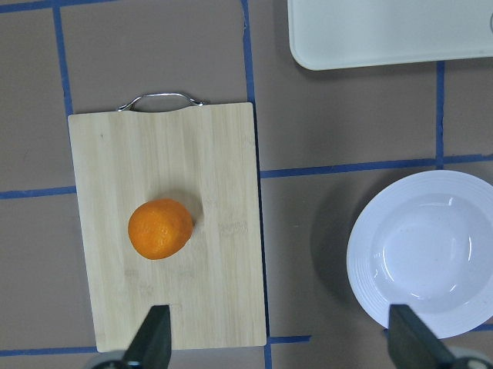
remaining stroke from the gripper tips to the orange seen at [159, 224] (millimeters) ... 255
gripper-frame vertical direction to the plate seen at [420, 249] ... down
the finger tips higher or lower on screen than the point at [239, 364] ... higher
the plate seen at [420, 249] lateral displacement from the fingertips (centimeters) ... 21.7 right
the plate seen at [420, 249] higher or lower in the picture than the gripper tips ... higher
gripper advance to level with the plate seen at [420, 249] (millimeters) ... 318
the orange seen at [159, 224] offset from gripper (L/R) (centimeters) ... 11.8 left
